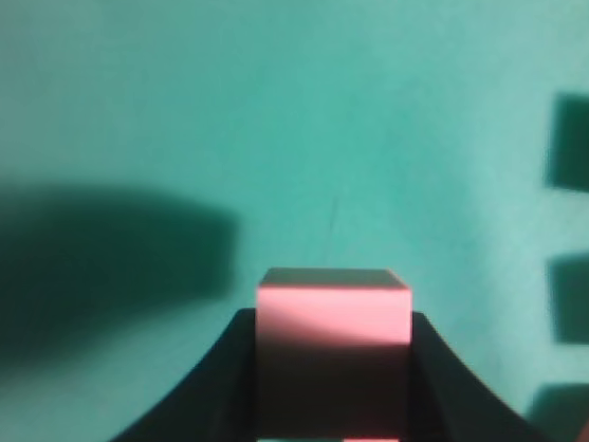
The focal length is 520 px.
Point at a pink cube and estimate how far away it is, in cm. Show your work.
Location: (333, 326)
Endpoints: (257, 353), (407, 353)
Size in pixels = 407 - 257 = 150 px
Actual size ≈ 2.9 cm
Depth = focal length × actual size / size in pixels = 520 × 2.9 / 150 = 10.1 cm
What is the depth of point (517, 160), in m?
0.165
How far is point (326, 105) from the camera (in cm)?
16.3
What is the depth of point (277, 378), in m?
0.101
